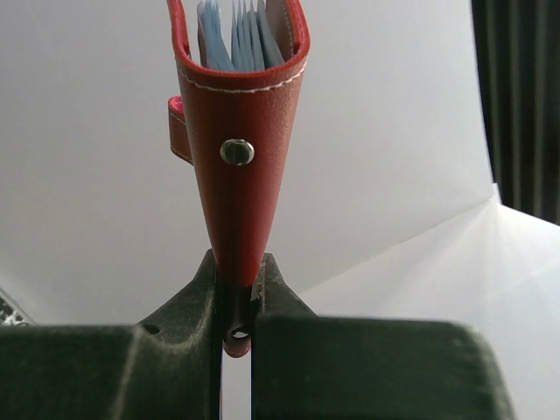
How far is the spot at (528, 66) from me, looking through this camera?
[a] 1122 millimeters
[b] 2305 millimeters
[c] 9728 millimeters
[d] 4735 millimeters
[b]
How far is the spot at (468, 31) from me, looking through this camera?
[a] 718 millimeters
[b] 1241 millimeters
[a]
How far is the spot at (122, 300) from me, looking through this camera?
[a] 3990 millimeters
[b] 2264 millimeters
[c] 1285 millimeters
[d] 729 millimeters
[d]
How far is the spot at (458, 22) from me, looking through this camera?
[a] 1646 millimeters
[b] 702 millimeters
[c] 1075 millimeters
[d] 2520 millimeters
[b]
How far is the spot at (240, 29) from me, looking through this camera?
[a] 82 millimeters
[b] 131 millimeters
[a]
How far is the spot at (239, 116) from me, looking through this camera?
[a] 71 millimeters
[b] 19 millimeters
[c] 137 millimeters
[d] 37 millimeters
[a]
